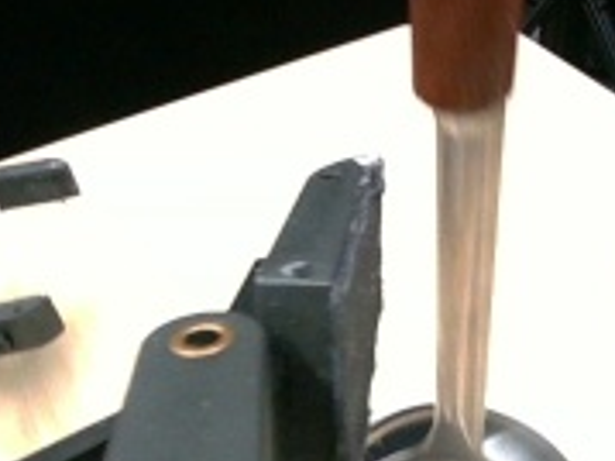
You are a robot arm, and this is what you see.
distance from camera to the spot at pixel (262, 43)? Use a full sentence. The depth of the spot at pixel (262, 43) is 1243 mm.
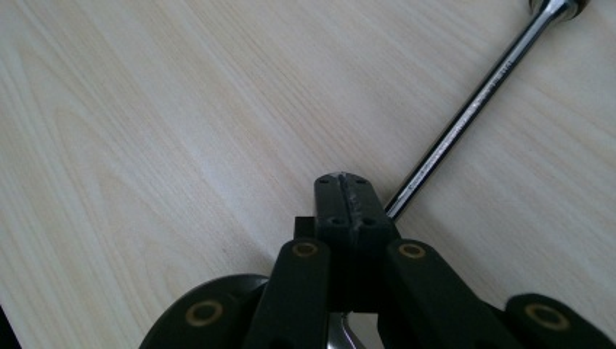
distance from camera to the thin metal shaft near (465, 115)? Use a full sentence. The depth of the thin metal shaft near (465, 115) is 115 mm.
